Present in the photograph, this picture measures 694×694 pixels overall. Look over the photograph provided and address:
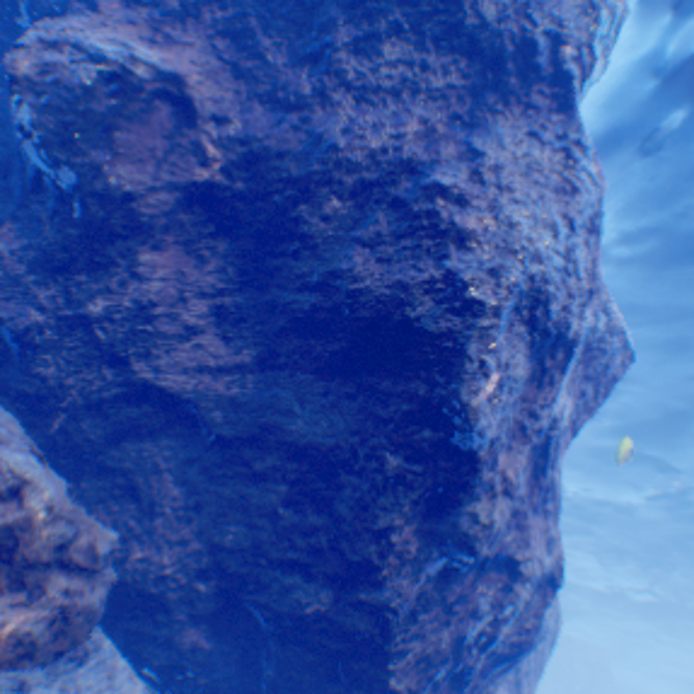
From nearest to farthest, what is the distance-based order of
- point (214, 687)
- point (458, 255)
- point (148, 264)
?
point (458, 255) < point (148, 264) < point (214, 687)

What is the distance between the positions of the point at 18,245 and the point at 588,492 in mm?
21041

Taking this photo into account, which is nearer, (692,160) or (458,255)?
(458,255)

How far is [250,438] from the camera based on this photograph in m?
6.17

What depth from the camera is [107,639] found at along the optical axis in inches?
222

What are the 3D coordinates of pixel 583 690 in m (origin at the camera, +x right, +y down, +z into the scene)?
(12.29, 17.65, 40.40)

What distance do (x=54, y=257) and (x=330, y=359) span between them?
226 centimetres

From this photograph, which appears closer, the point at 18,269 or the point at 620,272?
the point at 18,269

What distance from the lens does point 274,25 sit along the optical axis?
20.1 ft

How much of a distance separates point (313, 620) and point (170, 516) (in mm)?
1417

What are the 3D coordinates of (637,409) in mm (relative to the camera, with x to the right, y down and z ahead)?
(6963, 1472, 18405)

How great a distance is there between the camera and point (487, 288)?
5.39 m

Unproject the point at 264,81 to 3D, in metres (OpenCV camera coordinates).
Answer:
(-0.65, -2.13, 6.10)

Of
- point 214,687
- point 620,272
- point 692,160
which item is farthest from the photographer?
point 620,272

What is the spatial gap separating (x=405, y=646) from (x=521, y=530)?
1.34m

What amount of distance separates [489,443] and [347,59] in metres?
3.14

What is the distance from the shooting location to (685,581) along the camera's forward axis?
28.8m

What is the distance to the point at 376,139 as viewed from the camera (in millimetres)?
5819

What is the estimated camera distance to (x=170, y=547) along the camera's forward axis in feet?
20.8

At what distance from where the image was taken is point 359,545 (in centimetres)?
594

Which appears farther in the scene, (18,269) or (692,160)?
(692,160)

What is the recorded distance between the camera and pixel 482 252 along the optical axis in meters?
5.49

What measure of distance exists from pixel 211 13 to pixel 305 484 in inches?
151
